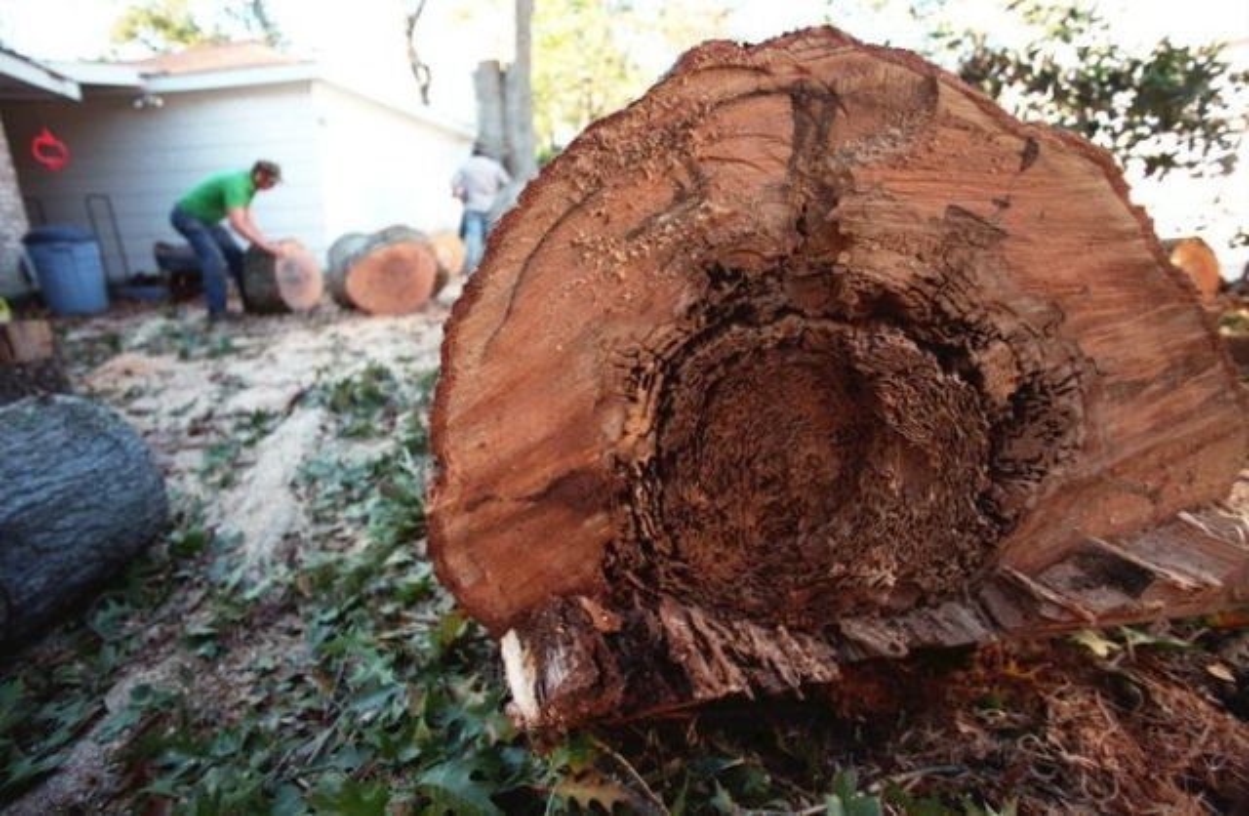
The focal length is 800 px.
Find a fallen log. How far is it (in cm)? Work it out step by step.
Pixel: (820, 393)
Edges: (434, 440), (1218, 346)
Size in pixels = sqrt((1218 - 434)^2 + (440 - 346)^2) = 790 px
Physical size ≈ 98.0 cm
Depth = focal length * physical size / size in pixels = 800 * 98.0 / 790 = 99.2 cm
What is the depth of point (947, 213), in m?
0.970
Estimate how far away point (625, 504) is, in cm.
100.0
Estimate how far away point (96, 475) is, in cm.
143.4
